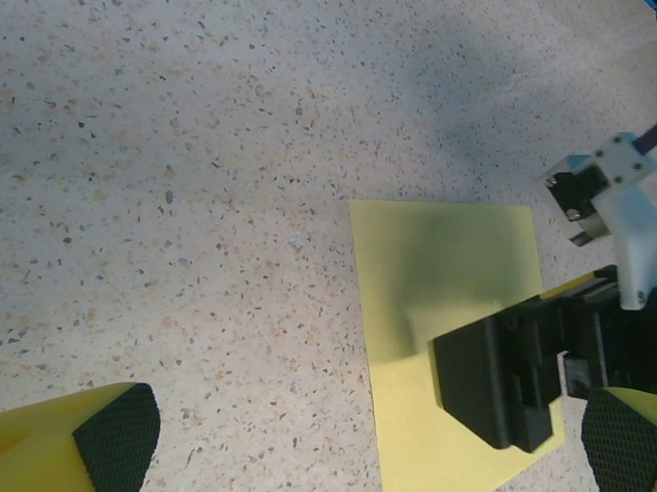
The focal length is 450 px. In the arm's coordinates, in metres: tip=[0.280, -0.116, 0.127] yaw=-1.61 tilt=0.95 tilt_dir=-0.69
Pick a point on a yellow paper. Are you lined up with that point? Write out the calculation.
Yellow paper: pixel (441, 266)
Spot straight below the gripper: (183, 374)
Gap right in the image ~ 0.158 m
Gap up in the image ~ 0.063 m
Image right, in the arm's axes = (cos(yaw), sin(yaw)) = (cos(-1.61), sin(-1.61)) = (-0.039, -0.999)
Image up, in the arm's axes = (-sin(yaw), cos(yaw)) = (0.999, -0.039)
Move = gap right * image right + gap up * image up = 0.158 * (-0.039, -0.999) + 0.063 * (0.999, -0.039) = (0.057, -0.160) m
Target = tip + move = (0.280, -0.116) + (0.057, -0.160) = (0.337, -0.276) m
Length of the move = sqrt(0.057**2 + (-0.160)**2) = 0.170 m
Lined up (within 0.02 m)? 0.170 >= 0.02, so no
